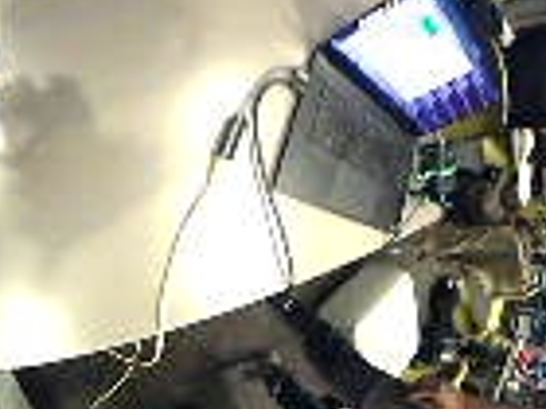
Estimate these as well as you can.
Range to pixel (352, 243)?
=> 0.563 m
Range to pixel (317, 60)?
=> 0.444 m
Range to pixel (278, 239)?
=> 0.452 m
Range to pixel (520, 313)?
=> 4.118 m
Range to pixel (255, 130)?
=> 0.400 m
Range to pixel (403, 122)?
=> 0.607 m
